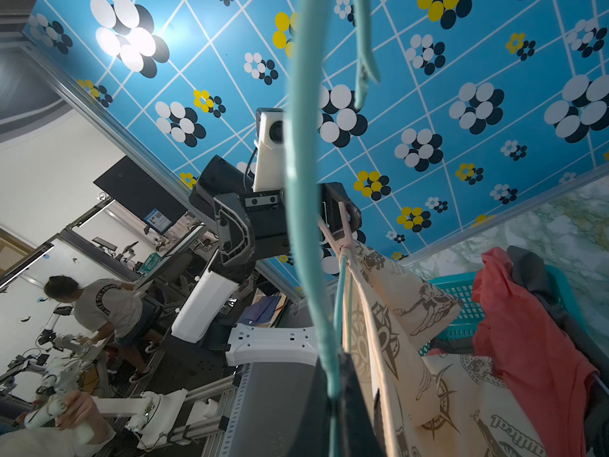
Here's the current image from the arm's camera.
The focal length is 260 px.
1. Where along the depth axis is the spot at pixel x=414, y=193, counting from the camera? Answer in inches.
It's roughly 26.6 inches from the lens.
2. Where along the depth axis is the spot at pixel x=125, y=115, counting from the camera? Answer in inches.
It's roughly 25.8 inches from the lens.
3. Where along the depth axis is the spot at pixel x=187, y=349, counting from the camera? Answer in inches.
It's roughly 18.7 inches from the lens.
4. Where along the depth axis is the spot at pixel x=238, y=392, counting from the camera? Answer in inches.
It's roughly 32.0 inches from the lens.
5. Where along the depth axis is the spot at pixel x=34, y=41, counting from the camera? Answer in inches.
It's roughly 23.3 inches from the lens.
6. Where along the depth axis is the spot at pixel x=522, y=154, counting from the camera? Answer in inches.
It's roughly 22.6 inches from the lens.
7. Between the spot at pixel x=187, y=349 and the spot at pixel x=238, y=392, what's the distance? Answer in inches.
About 17.1 inches apart.
